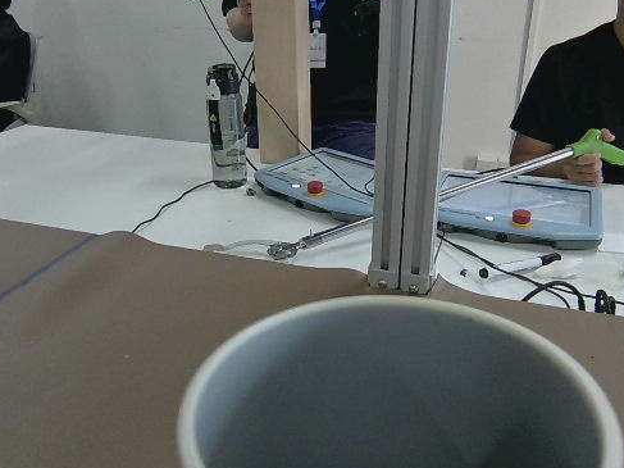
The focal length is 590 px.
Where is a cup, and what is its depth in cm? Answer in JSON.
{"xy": [377, 417], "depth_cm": 15.8}
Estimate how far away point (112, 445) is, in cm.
43.5
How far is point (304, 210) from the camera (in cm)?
108.3
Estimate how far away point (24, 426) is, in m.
0.45
